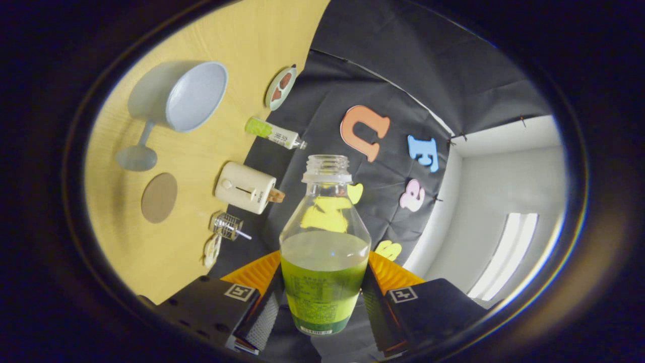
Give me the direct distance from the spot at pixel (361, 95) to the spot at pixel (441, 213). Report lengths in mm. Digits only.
1338

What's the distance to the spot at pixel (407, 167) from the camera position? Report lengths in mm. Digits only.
968

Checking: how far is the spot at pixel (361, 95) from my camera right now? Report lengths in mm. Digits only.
763

